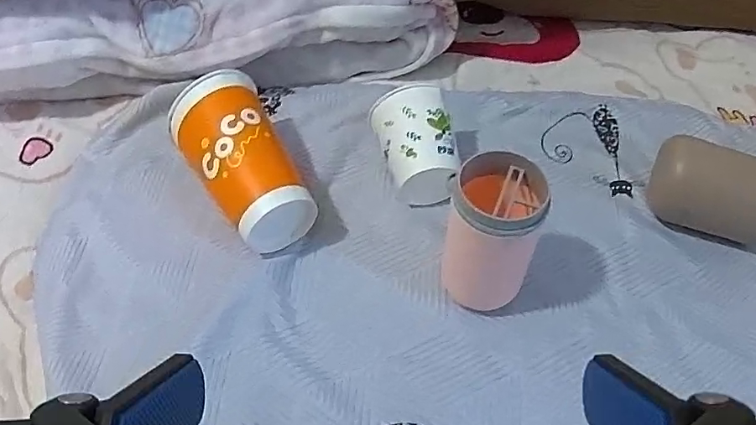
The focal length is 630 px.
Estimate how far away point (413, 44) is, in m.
0.592
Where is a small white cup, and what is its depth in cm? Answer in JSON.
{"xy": [415, 146], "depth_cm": 47.6}
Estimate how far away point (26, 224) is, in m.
0.492
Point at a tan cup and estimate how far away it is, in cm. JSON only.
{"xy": [713, 192], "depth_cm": 45.3}
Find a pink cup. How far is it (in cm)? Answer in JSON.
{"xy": [491, 242], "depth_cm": 37.4}
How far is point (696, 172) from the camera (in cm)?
45.6
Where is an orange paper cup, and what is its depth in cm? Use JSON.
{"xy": [243, 173], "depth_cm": 44.3}
